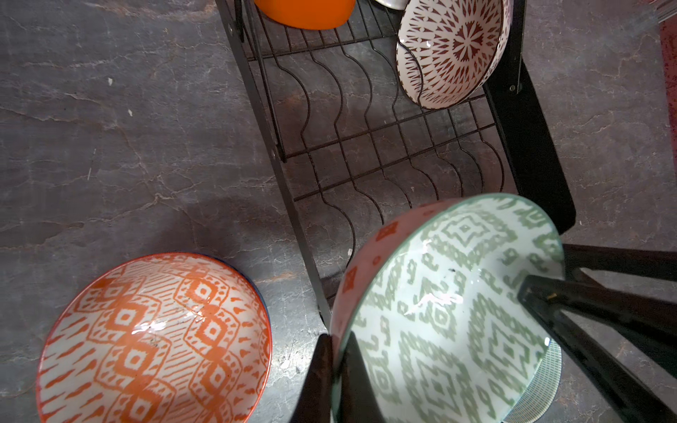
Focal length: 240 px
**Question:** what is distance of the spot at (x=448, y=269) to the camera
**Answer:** Roughly 13.9 centimetres.

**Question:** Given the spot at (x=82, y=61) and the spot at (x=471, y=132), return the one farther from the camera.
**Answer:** The spot at (x=471, y=132).

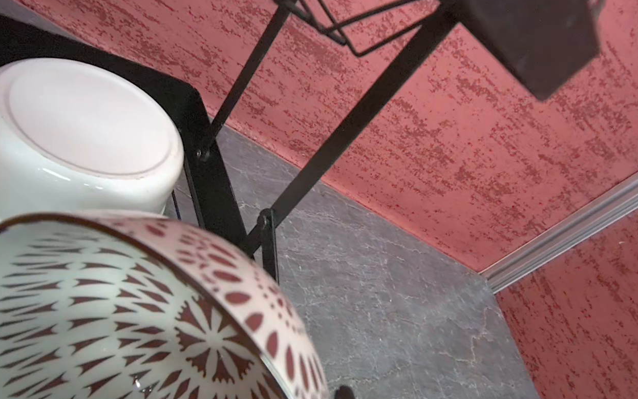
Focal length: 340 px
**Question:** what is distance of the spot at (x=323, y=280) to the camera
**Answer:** Roughly 35.6 centimetres.

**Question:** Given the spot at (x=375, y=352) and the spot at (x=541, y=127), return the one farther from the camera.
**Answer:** The spot at (x=541, y=127).

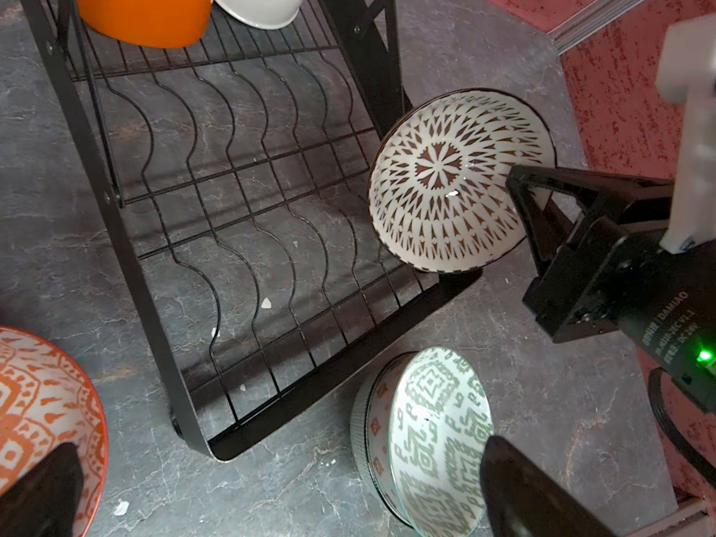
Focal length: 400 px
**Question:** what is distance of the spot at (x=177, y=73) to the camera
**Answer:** Roughly 31.0 centimetres.

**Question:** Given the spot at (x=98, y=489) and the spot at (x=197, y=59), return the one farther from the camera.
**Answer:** The spot at (x=197, y=59).

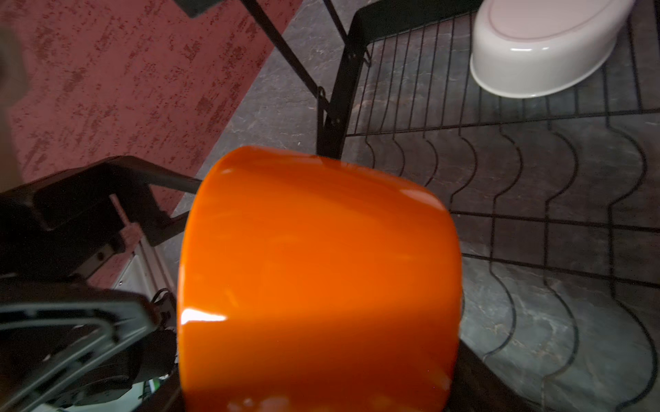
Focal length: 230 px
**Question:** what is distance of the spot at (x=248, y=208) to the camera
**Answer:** Roughly 6.0 centimetres.

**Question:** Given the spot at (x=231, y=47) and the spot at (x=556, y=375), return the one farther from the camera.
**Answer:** The spot at (x=231, y=47).

